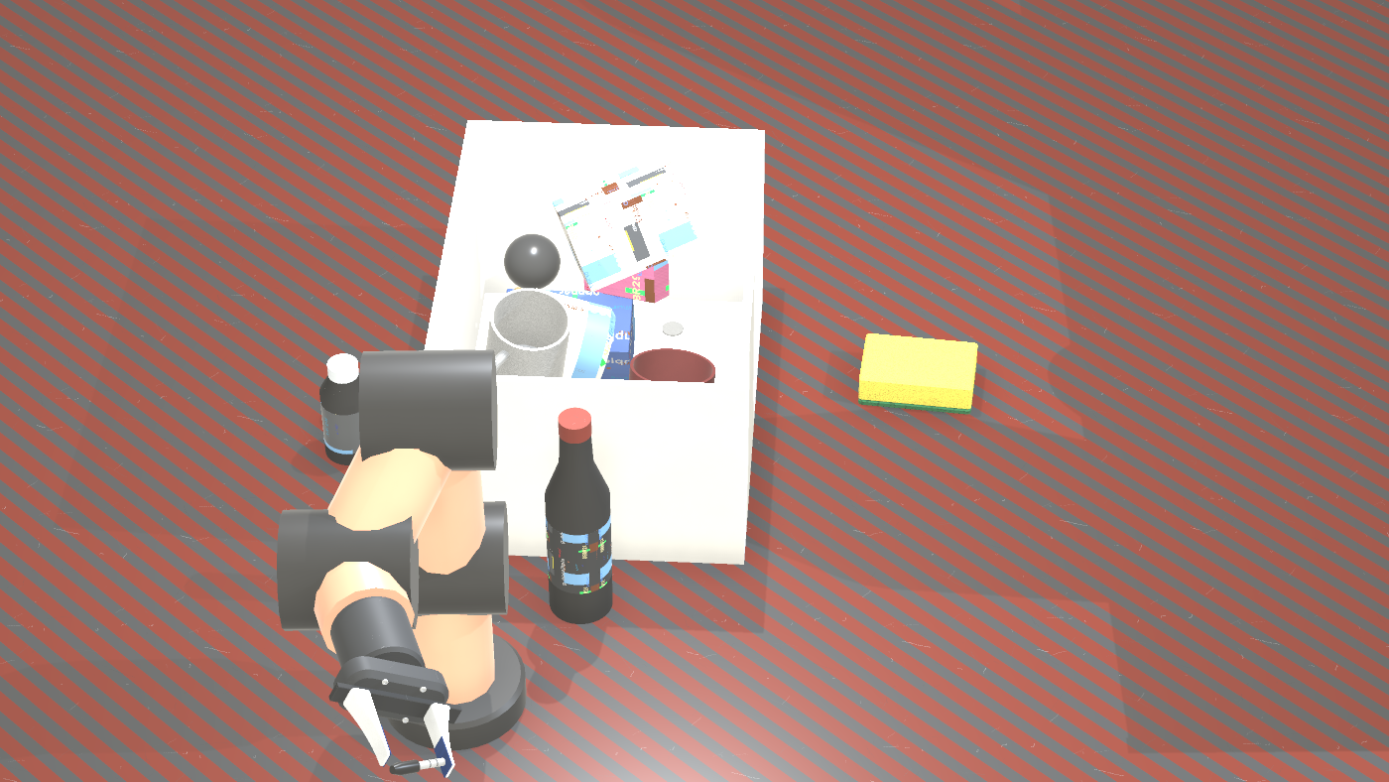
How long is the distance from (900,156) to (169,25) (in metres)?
0.878

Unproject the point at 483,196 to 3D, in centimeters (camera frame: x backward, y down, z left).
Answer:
(-336.1, -19.9, 21.6)

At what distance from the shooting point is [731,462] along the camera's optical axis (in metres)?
3.053

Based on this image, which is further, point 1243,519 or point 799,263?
point 799,263

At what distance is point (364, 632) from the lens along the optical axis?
2.600m

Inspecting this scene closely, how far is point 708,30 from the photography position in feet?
12.503

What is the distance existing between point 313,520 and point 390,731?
36.1 centimetres

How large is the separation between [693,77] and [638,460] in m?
0.803

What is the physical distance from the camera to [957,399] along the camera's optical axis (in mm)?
3288

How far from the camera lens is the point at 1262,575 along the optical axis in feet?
10.252

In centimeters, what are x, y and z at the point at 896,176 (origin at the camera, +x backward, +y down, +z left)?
(-359.9, -23.6, -22.1)

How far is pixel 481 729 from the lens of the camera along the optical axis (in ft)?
9.656

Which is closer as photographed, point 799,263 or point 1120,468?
point 1120,468

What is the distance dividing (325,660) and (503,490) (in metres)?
0.230

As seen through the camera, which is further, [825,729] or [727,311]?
[727,311]

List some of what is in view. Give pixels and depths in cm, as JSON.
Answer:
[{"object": "bottle", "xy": [578, 527], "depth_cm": 299.6}]

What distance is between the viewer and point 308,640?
3062 millimetres

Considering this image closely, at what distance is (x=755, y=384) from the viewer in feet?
10.817
